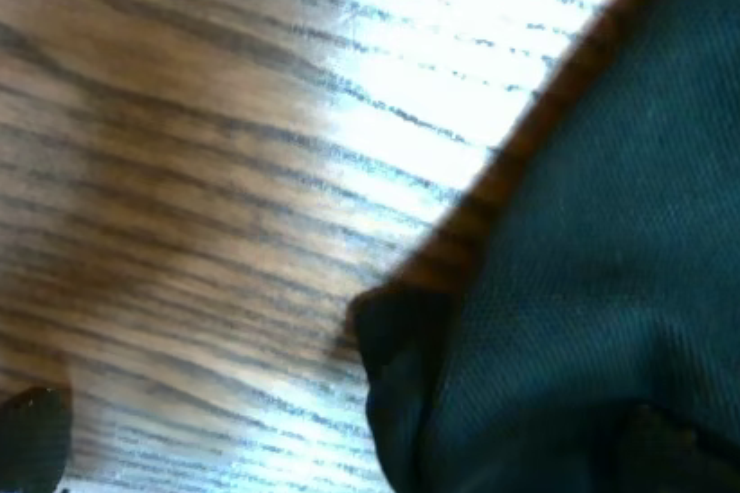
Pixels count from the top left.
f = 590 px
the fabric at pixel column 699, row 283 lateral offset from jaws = Right by 60 mm.
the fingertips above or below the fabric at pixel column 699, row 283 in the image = Below.
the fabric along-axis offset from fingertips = 13 mm.
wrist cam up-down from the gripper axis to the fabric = Up by 19 mm.
